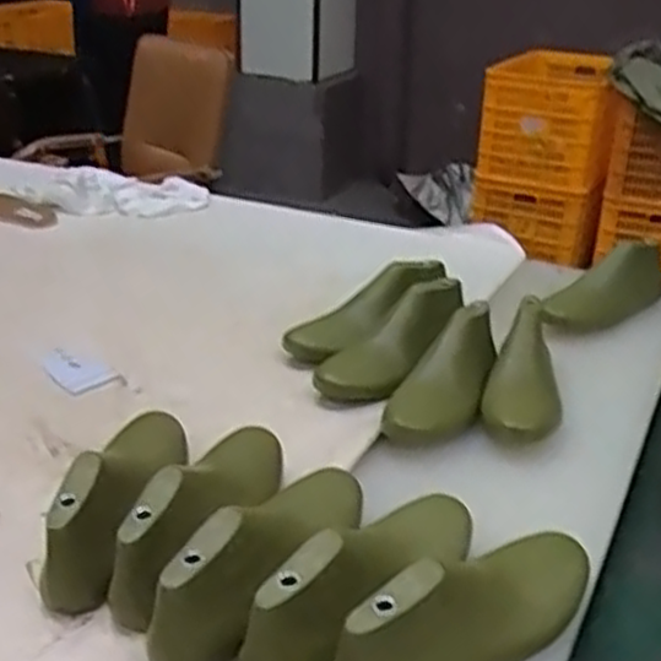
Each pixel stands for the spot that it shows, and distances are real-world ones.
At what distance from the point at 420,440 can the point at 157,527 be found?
32.5 cm

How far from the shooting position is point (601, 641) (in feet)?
2.33

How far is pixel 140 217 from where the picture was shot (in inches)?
58.13

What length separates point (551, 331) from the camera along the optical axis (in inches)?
43.73

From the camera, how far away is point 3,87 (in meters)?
2.34

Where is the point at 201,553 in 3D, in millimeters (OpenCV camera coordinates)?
(-89, 154, 610)

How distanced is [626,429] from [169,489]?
20.02 inches

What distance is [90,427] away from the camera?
3.013 feet

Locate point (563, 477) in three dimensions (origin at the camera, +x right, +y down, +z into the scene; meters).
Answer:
(0.221, 0.140, 0.852)

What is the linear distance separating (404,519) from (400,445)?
165 millimetres

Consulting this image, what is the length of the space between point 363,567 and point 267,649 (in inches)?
3.57

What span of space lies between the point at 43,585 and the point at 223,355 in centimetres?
42.4

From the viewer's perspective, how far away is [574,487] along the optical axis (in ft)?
2.78

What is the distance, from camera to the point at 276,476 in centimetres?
81.5

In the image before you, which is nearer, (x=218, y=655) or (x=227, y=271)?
(x=218, y=655)

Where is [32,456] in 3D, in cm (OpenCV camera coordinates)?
(-29.3, 12.4, 86.7)

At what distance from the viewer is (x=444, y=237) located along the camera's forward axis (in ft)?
4.60

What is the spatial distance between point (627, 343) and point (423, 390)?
327 millimetres

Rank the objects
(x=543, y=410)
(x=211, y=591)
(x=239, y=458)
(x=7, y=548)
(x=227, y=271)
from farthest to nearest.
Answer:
(x=227, y=271) → (x=543, y=410) → (x=239, y=458) → (x=7, y=548) → (x=211, y=591)

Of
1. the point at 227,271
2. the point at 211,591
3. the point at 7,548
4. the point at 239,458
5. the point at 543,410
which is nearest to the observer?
the point at 211,591

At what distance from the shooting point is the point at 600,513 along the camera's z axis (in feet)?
2.76

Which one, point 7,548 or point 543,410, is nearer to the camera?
point 7,548

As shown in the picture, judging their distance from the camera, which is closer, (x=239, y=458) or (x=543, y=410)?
(x=239, y=458)
